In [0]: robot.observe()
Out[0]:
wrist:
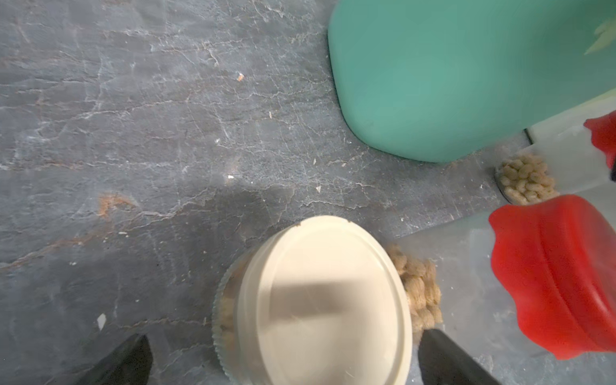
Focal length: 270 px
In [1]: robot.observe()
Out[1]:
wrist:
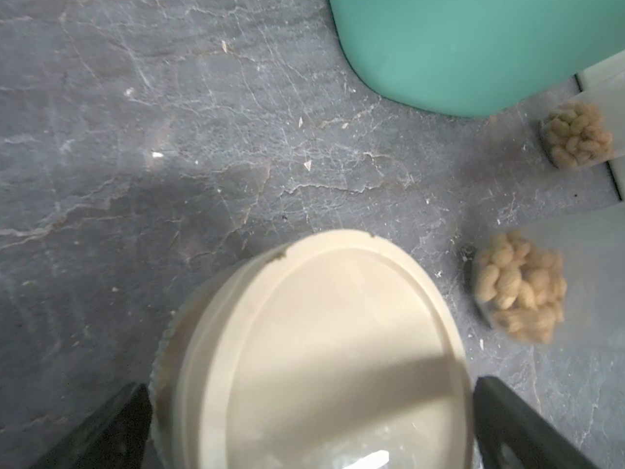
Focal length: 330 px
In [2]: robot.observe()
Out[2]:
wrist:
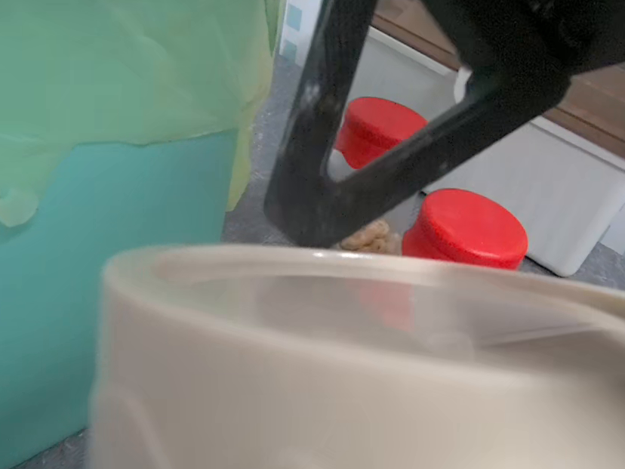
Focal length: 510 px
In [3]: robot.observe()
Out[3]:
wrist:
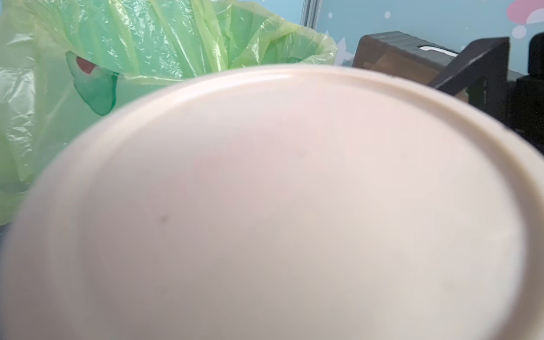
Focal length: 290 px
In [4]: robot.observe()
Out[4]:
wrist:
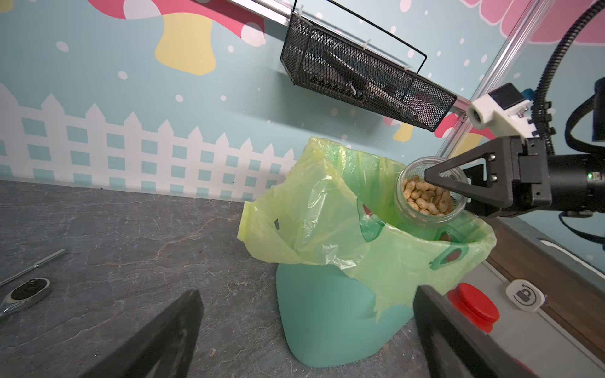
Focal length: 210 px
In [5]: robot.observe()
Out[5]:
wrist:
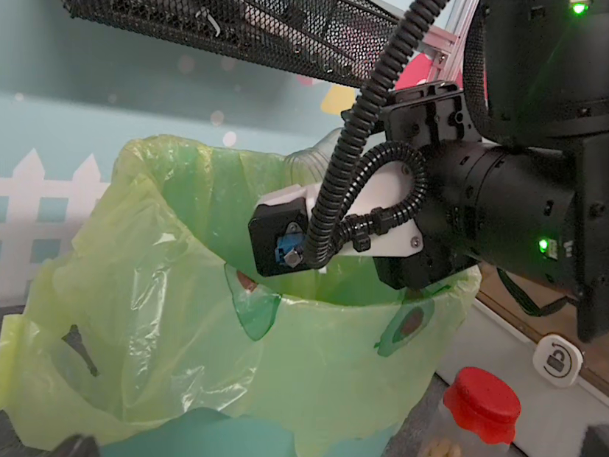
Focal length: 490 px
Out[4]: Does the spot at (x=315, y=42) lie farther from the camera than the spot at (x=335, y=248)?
yep

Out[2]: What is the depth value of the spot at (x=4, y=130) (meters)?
Its depth is about 0.161 m.

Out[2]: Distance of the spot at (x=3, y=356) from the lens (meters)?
0.209 m from the camera.

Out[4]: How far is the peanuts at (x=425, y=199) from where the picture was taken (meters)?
About 0.275 m.

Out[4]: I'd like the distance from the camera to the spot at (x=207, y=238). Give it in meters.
Around 0.437 m.

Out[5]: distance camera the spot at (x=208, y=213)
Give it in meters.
The camera is 0.397 m from the spot at (x=208, y=213).

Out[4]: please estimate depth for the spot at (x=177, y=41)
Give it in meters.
0.408 m or so.

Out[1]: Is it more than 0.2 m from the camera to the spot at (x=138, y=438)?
nope

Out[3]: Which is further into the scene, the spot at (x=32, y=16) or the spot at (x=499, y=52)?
The spot at (x=32, y=16) is the more distant one.

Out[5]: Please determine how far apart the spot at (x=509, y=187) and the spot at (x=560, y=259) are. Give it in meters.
approx 0.038 m

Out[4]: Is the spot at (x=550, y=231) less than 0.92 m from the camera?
yep

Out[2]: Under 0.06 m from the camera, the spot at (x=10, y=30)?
nope

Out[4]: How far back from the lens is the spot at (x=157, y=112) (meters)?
Estimated at 0.452 m.

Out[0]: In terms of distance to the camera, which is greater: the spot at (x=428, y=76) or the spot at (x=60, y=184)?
It's the spot at (x=428, y=76).

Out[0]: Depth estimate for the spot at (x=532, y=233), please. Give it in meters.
0.130 m from the camera.

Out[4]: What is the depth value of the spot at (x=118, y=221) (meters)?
Close to 0.398 m.

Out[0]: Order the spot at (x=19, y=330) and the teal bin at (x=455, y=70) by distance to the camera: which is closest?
Looks like the spot at (x=19, y=330).

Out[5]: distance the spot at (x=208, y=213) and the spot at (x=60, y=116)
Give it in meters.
Close to 0.268 m.

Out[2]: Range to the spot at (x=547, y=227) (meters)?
Around 0.483 m.

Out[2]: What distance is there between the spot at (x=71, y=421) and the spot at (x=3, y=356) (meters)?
It's about 0.070 m.

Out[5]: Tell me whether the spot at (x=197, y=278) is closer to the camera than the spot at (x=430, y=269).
yep

